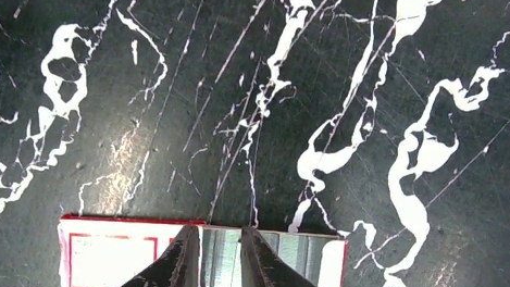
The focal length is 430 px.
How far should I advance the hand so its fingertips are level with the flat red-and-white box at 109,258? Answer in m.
0.019 metres.
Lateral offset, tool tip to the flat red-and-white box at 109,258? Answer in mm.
Left 52 millimetres.
